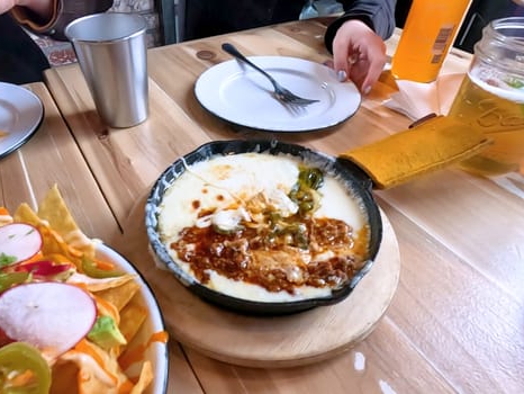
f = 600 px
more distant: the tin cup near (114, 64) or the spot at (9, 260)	tin cup near (114, 64)
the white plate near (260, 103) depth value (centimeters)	63.1
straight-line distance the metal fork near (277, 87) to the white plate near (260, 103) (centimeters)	3.1
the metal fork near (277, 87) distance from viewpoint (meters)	0.646
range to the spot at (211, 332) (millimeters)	397
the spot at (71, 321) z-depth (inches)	13.2
